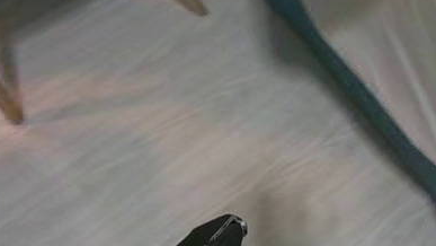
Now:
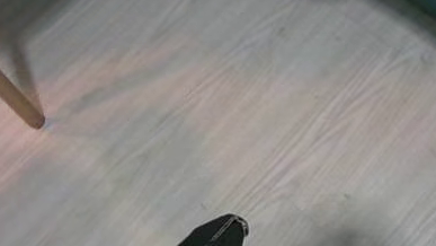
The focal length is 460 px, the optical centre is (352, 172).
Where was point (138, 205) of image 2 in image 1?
[98, 213]
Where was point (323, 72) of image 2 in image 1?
[271, 135]
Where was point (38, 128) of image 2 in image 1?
[17, 124]
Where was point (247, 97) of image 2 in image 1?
[205, 141]
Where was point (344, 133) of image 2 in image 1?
[276, 190]
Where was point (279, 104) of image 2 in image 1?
[231, 154]
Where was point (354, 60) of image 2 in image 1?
[297, 131]
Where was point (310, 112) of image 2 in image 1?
[254, 166]
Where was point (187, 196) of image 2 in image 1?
[141, 214]
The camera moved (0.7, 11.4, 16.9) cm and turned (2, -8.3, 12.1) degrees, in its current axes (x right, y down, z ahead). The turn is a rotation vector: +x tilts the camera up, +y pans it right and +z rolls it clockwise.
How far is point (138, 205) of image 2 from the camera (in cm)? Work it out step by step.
Match in image 1: (98, 213)
Lens distortion: small
Corrected for the turn = (98, 213) rotated by (-2, 8.3, -12.1) degrees = (192, 269)
Shift in y = 269 - 205 = 64 px
Pixels from centre = 269 - 172 = 97 px
Depth = (focal length * move down - pixels from centre * move ahead) / shift = (460 * 11.4 - 97 * 16.9) / 64 = (5244 - 1639.3) / 64 = 3604.7 / 64 = 56.3 cm
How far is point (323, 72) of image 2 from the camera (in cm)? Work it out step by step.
Match in image 1: (271, 135)
Lens distortion: small
Corrected for the turn = (271, 135) rotated by (-2, 8.3, -12.1) degrees = (334, 162)
Shift in y = 162 - 72 = 90 px
Pixels from centre = 162 - 172 = -10 px
Depth = (focal length * move down - pixels from centre * move ahead) / shift = (460 * 11.4 - (-10) * 16.9) / 90 = (5244 - (-169)) / 90 = 5413 / 90 = 60.1 cm
